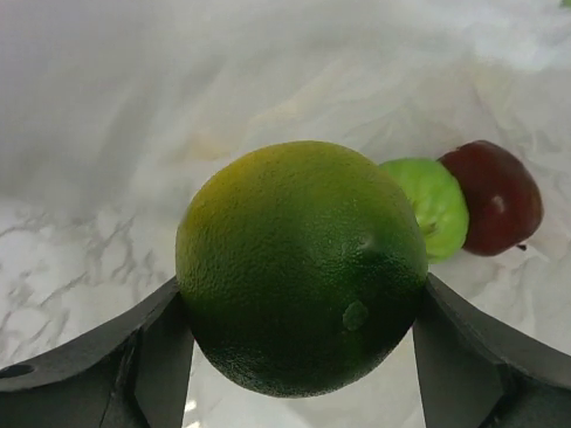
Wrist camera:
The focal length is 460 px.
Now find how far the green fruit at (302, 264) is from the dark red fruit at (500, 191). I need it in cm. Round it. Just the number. 26
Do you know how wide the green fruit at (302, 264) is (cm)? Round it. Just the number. 6
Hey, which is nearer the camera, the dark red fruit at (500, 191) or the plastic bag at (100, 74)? plastic bag
